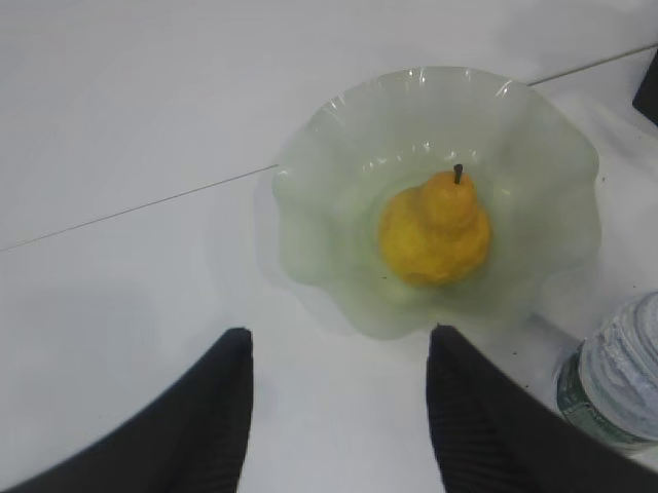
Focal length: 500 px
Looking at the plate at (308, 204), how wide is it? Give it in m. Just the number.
0.212
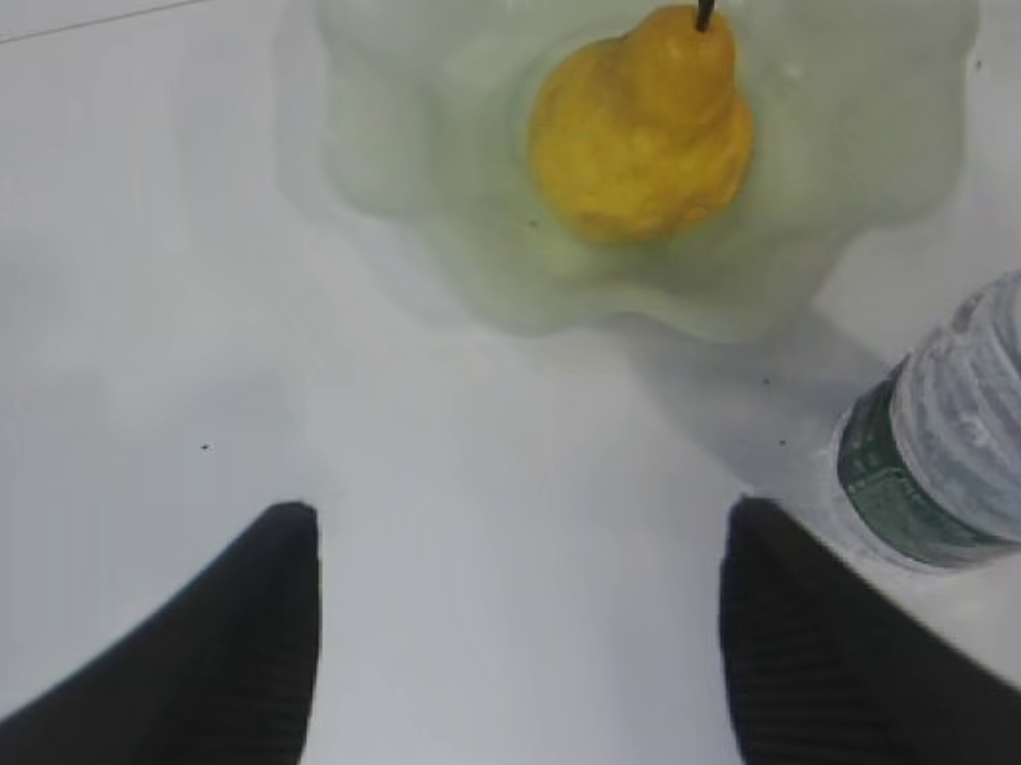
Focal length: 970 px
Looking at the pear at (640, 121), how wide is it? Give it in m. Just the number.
0.072
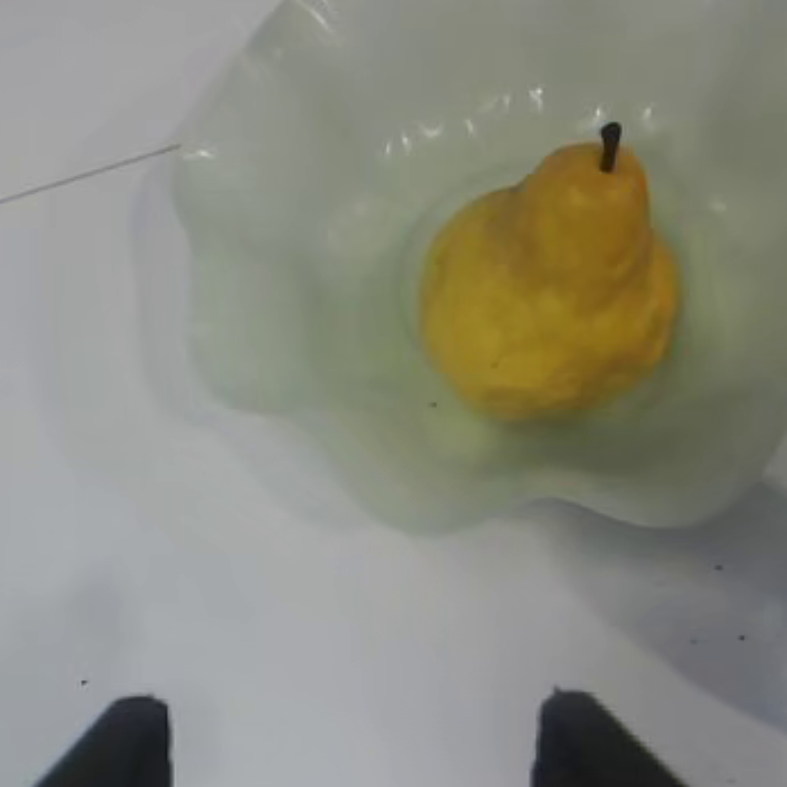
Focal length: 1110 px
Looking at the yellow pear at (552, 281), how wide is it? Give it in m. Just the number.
0.071
